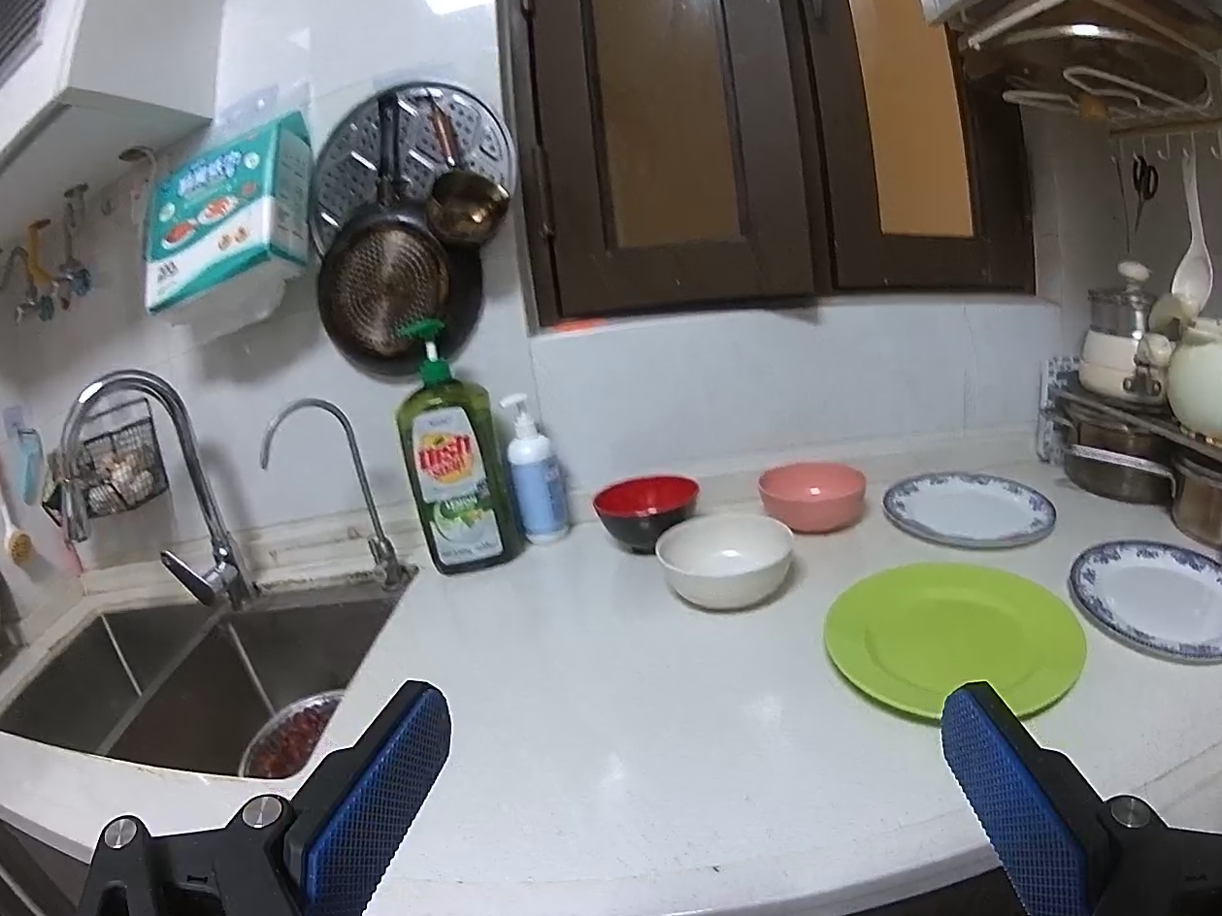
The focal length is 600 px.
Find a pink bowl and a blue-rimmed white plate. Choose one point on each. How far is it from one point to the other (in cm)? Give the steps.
Pink bowl: pixel (802, 507), depth ≈ 64.7 cm
Blue-rimmed white plate: pixel (964, 510), depth ≈ 68.8 cm
Difference across the image ≈ 21.7 cm
Depth difference = 68.8 − 64.7 = 4.1 cm
Total distance = √(difference across the image² + depth difference²) = √(21.7² + 4.1²) = 22.1 cm
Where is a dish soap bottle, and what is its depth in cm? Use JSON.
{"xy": [446, 419], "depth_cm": 60.6}
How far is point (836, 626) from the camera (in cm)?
47.1
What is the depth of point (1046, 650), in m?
0.406
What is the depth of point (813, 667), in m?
0.456
